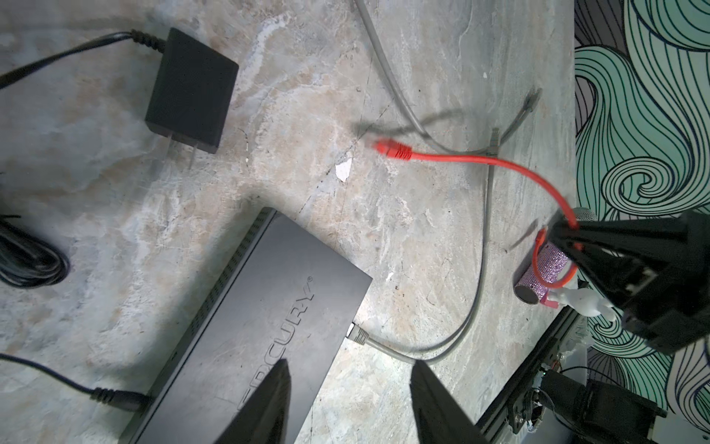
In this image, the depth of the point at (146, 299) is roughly 6.0 inches.
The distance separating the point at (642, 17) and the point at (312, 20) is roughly 24.8 inches.
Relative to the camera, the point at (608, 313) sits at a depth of 15.1 inches.
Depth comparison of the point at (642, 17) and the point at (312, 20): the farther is the point at (642, 17).
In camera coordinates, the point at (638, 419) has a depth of 13.8 inches.
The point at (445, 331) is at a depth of 12.5 inches.
